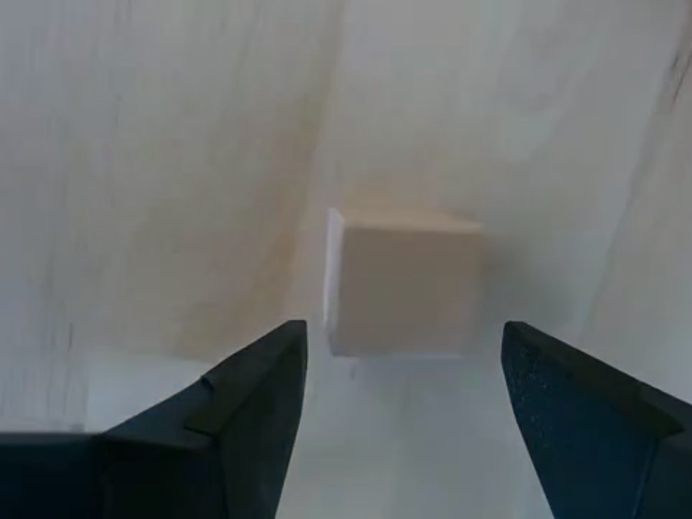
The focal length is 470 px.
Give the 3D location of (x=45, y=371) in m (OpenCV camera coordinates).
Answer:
(-0.075, 0.028, 0.120)

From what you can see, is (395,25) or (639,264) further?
(639,264)

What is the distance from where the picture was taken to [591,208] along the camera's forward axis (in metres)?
0.13

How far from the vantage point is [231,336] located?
0.12m

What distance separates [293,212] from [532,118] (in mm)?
70

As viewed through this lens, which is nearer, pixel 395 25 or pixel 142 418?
pixel 142 418

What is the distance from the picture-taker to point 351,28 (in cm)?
11.4

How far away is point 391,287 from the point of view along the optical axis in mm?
115

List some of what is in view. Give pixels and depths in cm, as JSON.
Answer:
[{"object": "plain tan wooden cube", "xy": [402, 281], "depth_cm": 11.5}]

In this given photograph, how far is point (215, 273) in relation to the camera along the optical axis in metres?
0.12

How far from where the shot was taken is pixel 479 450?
0.14 m

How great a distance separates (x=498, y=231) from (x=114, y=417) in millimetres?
115

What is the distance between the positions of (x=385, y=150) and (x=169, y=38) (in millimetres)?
57

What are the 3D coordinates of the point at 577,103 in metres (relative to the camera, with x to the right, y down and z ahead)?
(0.064, -0.043, 0.126)

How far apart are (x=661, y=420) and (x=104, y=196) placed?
0.12 meters

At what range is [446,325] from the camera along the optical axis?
119 mm

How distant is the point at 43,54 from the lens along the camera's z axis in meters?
0.11

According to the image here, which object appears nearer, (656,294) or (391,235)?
(391,235)
